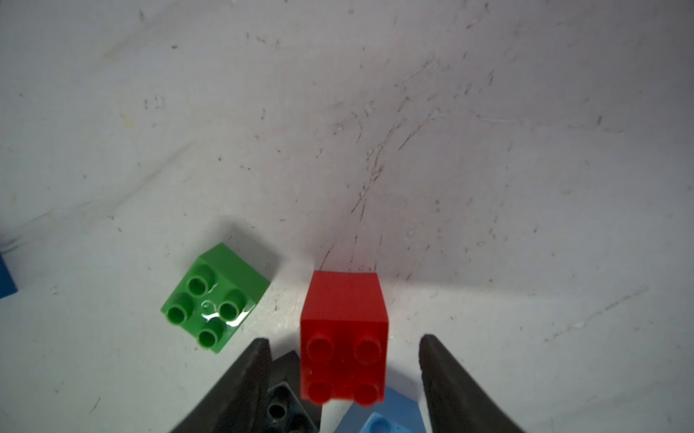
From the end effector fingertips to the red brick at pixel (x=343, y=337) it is 12 millimeters.
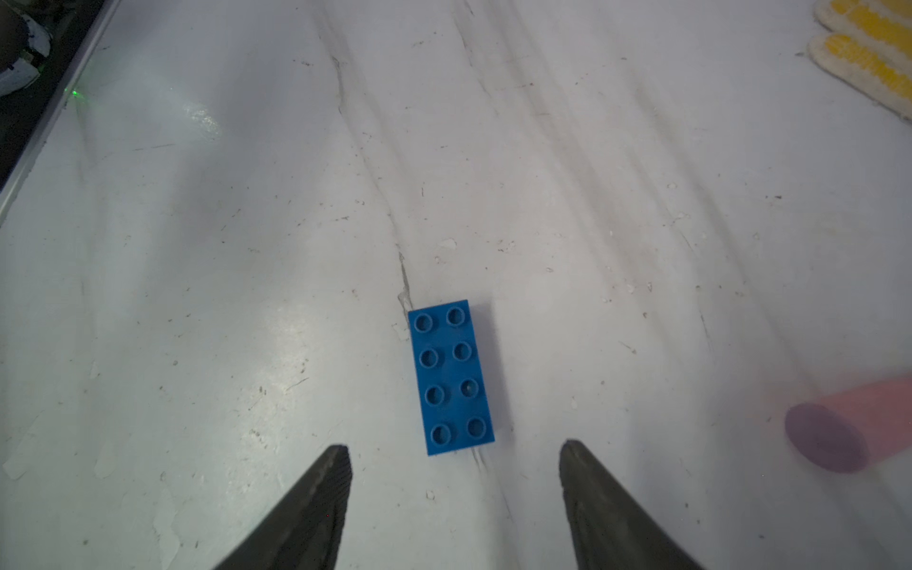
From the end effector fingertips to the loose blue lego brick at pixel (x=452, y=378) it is 60 millimeters.
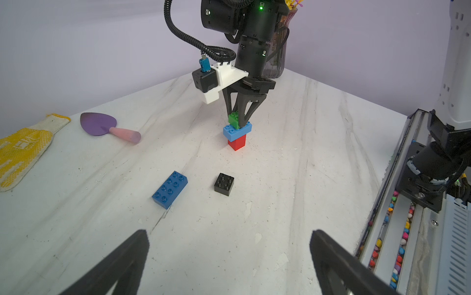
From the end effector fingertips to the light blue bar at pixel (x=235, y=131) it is 299 millimeters.
